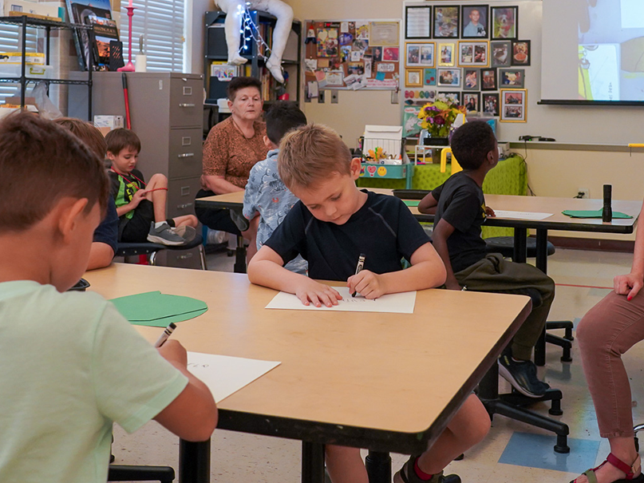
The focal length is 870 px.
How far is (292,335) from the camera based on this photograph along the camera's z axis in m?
1.45

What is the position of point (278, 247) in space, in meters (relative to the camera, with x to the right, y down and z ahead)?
(-0.10, 0.01, 2.04)

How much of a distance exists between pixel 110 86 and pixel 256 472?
3352mm

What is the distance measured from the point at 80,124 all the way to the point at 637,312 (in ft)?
4.99

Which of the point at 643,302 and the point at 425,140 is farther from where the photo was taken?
the point at 425,140

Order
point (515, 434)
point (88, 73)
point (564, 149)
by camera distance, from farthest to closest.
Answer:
point (564, 149)
point (88, 73)
point (515, 434)

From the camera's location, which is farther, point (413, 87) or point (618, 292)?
point (413, 87)

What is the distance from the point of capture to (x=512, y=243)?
3.87 meters

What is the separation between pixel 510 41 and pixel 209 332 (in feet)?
18.4

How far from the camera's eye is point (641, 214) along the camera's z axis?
7.97 feet

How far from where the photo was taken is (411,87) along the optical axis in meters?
6.94

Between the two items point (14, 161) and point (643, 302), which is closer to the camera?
point (14, 161)

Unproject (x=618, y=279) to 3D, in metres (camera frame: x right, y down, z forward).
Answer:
(0.80, 0.10, 2.32)

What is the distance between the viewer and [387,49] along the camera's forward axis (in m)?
6.97

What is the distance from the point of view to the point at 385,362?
1271 millimetres

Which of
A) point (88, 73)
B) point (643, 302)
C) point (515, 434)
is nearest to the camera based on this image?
point (643, 302)

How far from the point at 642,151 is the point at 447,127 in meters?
1.78

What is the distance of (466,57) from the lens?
674 centimetres

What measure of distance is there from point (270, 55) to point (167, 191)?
1.98m

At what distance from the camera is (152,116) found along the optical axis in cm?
520

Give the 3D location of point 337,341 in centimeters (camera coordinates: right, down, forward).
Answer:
(2, 16, 141)

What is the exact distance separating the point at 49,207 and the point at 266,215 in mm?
2232

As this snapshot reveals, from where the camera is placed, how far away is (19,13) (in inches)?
179
